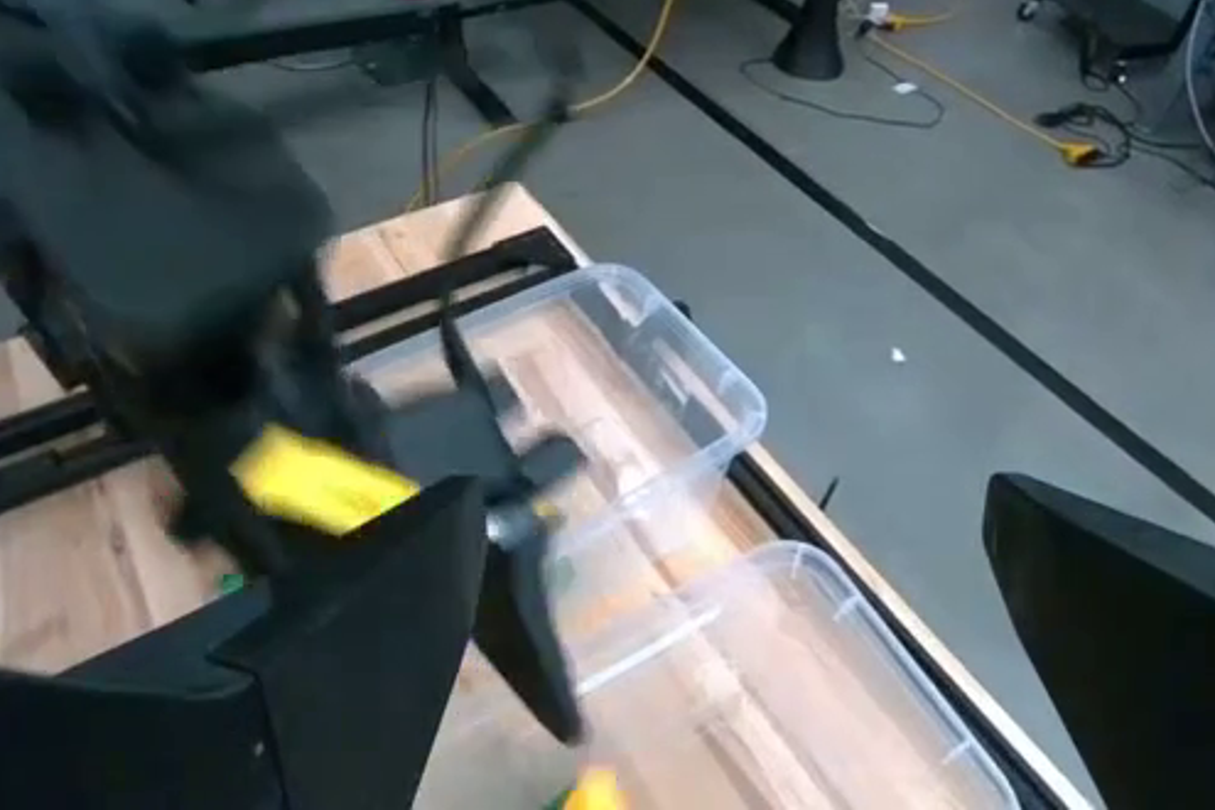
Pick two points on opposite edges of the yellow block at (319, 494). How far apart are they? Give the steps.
Actual span ≈ 2.5 cm
Endpoints: (309, 526), (336, 445)
Span in the image = √((336 - 309)² + (526 - 445)²) = 85 px
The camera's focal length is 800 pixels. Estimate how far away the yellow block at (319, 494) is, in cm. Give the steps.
Depth = focal length × actual span / span in the image = 800 × 2.5 / 85 = 23.5 cm
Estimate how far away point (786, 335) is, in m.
2.000
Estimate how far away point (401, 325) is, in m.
0.729
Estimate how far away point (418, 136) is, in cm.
241.0
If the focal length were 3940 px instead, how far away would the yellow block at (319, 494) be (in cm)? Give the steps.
Depth = focal length × actual span / span in the image = 3940 × 2.5 / 85 = 115.9 cm
